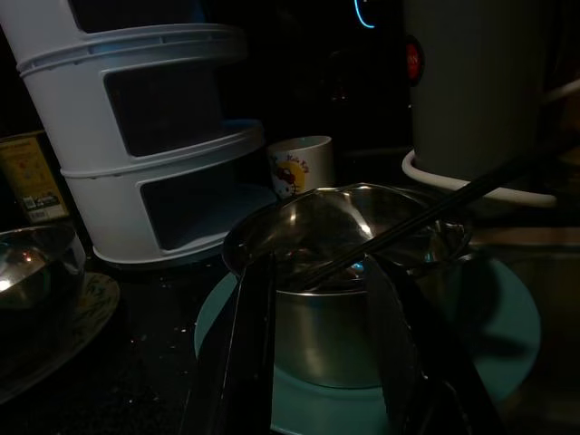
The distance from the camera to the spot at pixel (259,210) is 28.1 cm.
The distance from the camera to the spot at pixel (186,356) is 25.3 cm.
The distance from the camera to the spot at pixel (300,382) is 20.1 cm.
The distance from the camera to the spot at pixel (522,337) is 19.4 cm.
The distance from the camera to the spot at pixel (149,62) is 31.8 cm.
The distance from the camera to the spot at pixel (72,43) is 30.5 cm.
